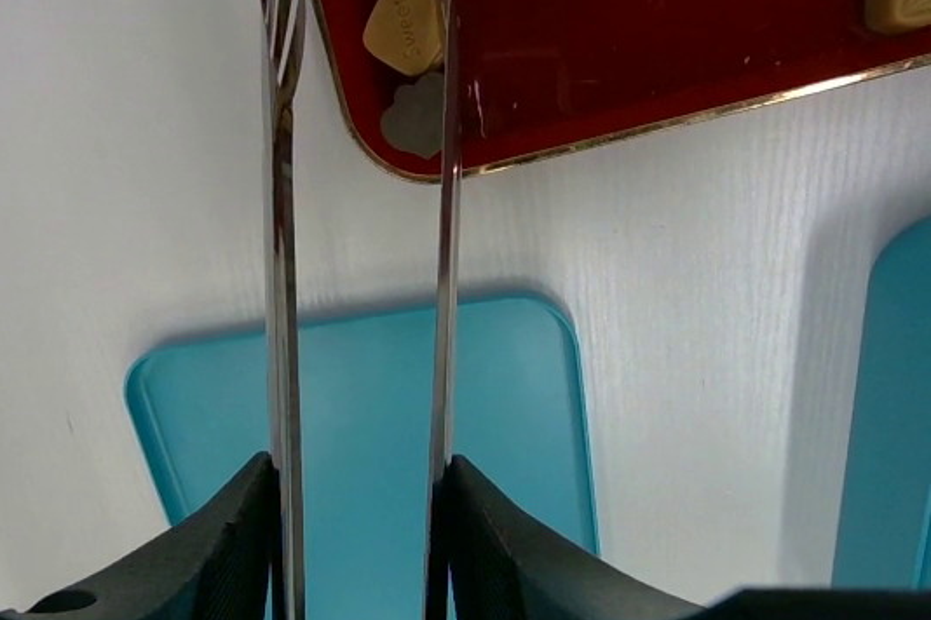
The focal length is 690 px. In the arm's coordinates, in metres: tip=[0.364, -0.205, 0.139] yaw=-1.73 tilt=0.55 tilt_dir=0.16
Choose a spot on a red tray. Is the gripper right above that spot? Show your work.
Red tray: pixel (579, 56)
Where the gripper would land: (422, 326)
Offset right in the picture ≈ 0.048 m
Offset up in the picture ≈ 0.093 m
Picture right, in the arm's axes = (cos(yaw), sin(yaw)) = (cos(-1.73), sin(-1.73)) = (-0.159, -0.987)
Picture up, in the arm's axes = (-sin(yaw), cos(yaw)) = (0.987, -0.159)
Move = offset right · picture right + offset up · picture up = 0.048 · (-0.159, -0.987) + 0.093 · (0.987, -0.159) = (0.084, -0.062) m
Target = tip + move = (0.364, -0.205) + (0.084, -0.062) = (0.448, -0.267) m
Length of the move = √(0.084² + (-0.062)²) = 0.104 m
Lined up (within 0.02 m)? 0.104 ≥ 0.02, so no
